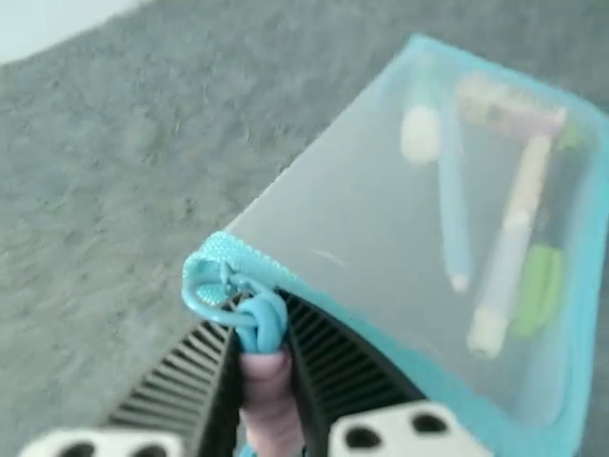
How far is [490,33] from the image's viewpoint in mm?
261

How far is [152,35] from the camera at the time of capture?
1.073 ft

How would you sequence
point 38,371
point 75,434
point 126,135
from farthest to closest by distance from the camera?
point 126,135 → point 38,371 → point 75,434

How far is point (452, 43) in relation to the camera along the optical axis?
27.0 cm

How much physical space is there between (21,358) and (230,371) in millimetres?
187

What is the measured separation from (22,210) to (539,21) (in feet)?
1.098

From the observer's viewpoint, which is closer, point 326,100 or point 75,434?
point 75,434

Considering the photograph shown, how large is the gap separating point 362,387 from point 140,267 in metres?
0.182

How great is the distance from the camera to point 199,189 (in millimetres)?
252

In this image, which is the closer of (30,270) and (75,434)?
(75,434)

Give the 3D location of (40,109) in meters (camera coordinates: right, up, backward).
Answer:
(-0.189, 0.088, -0.311)

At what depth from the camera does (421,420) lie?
2.92 inches

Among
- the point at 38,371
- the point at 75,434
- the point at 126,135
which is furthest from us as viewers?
the point at 126,135

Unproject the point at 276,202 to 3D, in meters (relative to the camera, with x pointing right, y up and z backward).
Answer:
(-0.015, 0.017, -0.237)

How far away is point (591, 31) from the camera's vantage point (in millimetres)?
243

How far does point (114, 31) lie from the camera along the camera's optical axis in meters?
0.335

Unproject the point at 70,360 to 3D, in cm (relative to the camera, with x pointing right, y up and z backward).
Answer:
(-11.8, -6.5, -21.8)

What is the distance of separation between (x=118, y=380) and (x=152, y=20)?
26.6 cm

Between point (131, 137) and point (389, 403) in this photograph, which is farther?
point (131, 137)

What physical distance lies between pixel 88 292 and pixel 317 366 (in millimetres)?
186

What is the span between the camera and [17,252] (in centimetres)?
25.5

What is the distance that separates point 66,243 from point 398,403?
0.234 m

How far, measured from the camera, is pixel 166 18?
1.083 feet
